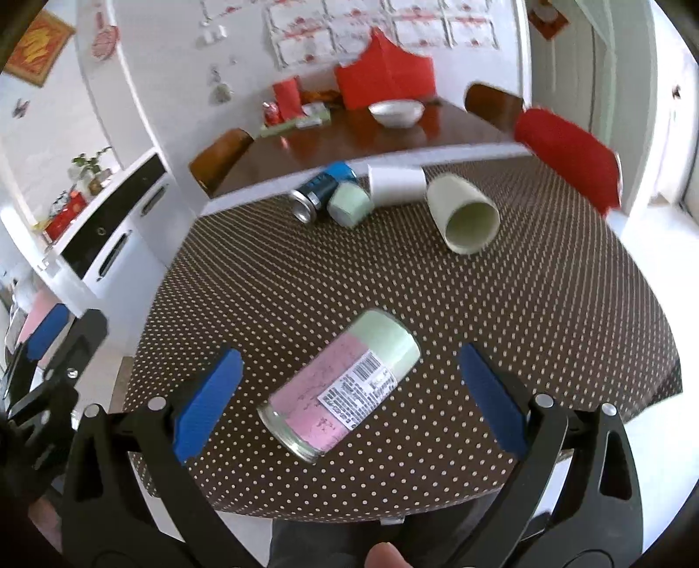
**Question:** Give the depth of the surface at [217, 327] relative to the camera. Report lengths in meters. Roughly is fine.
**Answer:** Depth: 0.34 m.

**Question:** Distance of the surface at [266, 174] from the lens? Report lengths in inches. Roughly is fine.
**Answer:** Estimated at 26 in.

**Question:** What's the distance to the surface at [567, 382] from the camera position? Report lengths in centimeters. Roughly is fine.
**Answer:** The surface at [567, 382] sits about 19 cm away.

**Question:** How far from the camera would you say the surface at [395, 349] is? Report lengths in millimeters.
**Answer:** 207 mm, roughly.

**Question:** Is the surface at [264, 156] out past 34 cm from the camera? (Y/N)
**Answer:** Y

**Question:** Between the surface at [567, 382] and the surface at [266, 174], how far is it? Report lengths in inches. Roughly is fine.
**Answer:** Close to 30 in.

